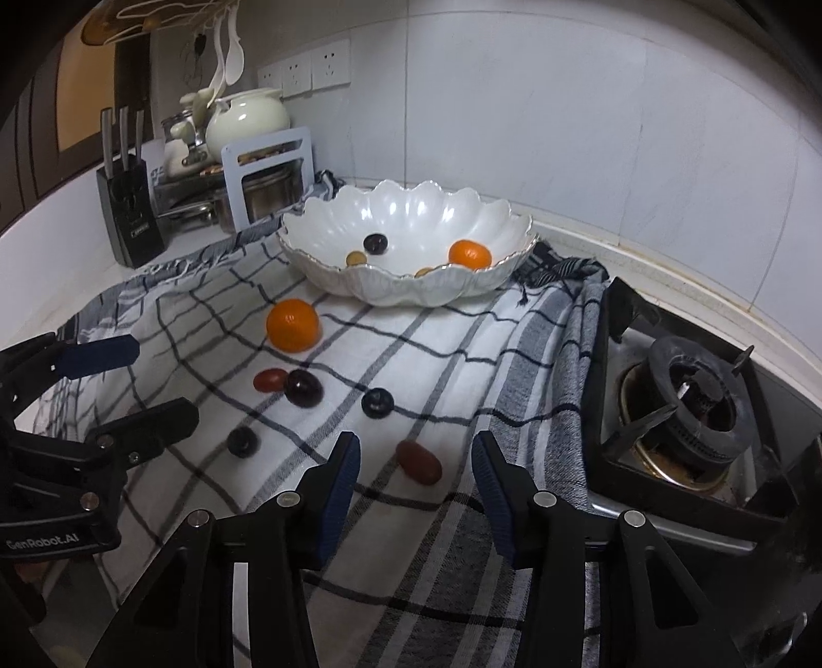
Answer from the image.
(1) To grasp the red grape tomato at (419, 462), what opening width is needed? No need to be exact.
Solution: Approx. 2 cm.
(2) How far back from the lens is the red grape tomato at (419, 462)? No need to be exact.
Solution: Approx. 17 cm.
